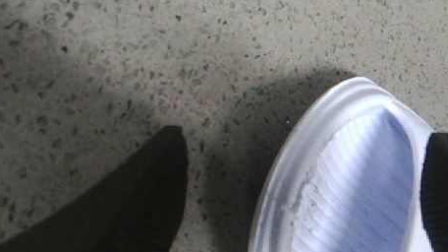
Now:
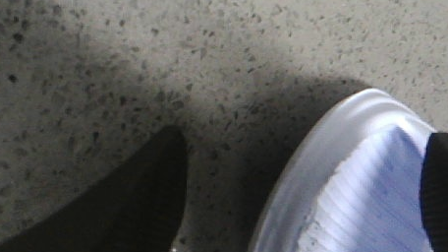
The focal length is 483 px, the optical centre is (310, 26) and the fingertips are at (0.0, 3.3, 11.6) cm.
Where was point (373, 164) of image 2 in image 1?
[364, 142]
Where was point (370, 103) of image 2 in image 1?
[360, 88]
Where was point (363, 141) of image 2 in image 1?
[354, 120]
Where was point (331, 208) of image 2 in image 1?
[328, 177]
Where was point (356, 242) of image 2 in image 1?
[349, 214]
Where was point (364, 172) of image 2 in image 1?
[355, 149]
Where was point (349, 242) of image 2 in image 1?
[344, 213]
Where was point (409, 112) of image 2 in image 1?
[395, 97]
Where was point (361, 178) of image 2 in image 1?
[352, 154]
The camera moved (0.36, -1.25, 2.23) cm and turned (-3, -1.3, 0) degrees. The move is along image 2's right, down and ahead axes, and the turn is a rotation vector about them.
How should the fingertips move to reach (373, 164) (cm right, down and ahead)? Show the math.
In image 1: (364, 142)
Lens distortion: small
With the camera's turn undone = (364, 142) rotated by (3, 1.3, 0) degrees = (374, 116)
Shift in y = 116 − 164 = -48 px
Pixels from centre = 116 − 26 = 90 px
Depth = (focal length × move down − pixels from centre × move ahead) / shift = (483 × (-1.25) − 90 × 2.23) / (-48) = (-603.75 − 200.7) / (-48) = -804.45 / (-48) = 16.8 cm
Right of the camera = (x − centre x) × depth / focal length = (373 − 310) × 16.8 / 483 = 2.2 cm
Down from the camera = (y − centre y) × depth / focal length = (164 − 26) × 16.8 / 483 = 4.8 cm
Offset = (right, down, depth) − fingertips = (2.2, 4.8, 16.8) − (0.0, 3.3, 11.6) = (2.2, 1.5, 5.2) cm
Between the fingers? no
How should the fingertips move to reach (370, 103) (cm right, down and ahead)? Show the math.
In image 1: (360, 88)
Lens distortion: small
With the camera's turn undone = (360, 88) rotated by (3, 1.3, 0) degrees = (371, 63)
Shift in y = 63 − 103 = -40 px
Pixels from centre = 63 − 26 = 37 px
Depth = (focal length × move down − pixels from centre × move ahead) / shift = (483 × (-1.25) − 37 × 2.23) / (-40) = (-603.75 − 82.51) / (-40) = -686.26 / (-40) = 17.2 cm
Right of the camera = (x − centre x) × depth / focal length = (370 − 310) × 17.2 / 483 = 2.1 cm
Down from the camera = (y − centre y) × depth / focal length = (103 − 26) × 17.2 / 483 = 2.7 cm
Offset = (right, down, depth) − fingertips = (2.1, 2.7, 17.2) − (0.0, 3.3, 11.6) = (2.1, -0.6, 5.6) cm
Between the fingers? no
